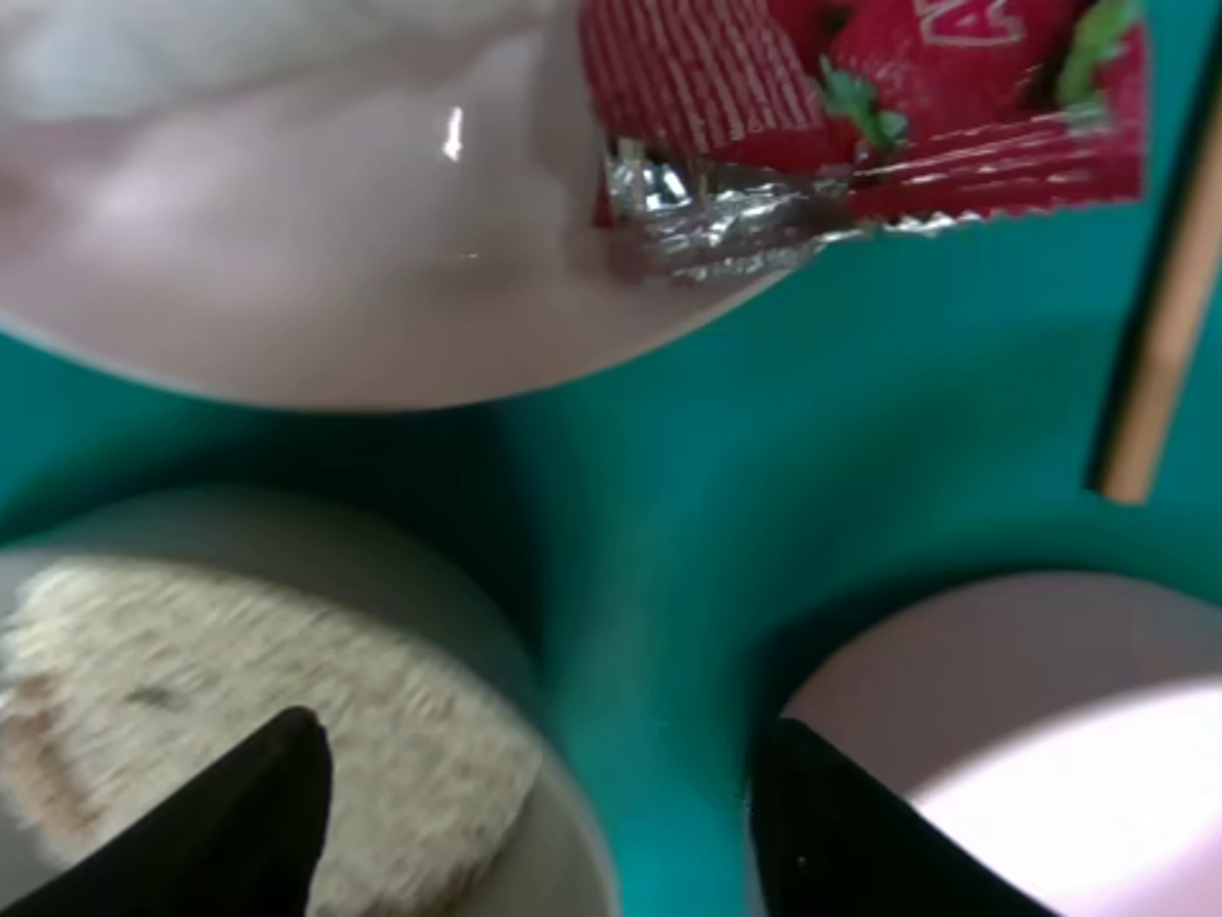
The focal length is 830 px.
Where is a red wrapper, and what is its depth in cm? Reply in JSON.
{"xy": [958, 105], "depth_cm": 8.6}
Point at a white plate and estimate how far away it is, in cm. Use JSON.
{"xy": [314, 243], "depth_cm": 11.8}
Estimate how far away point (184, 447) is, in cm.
13.7
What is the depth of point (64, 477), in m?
0.139
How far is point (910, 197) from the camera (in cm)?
8.8
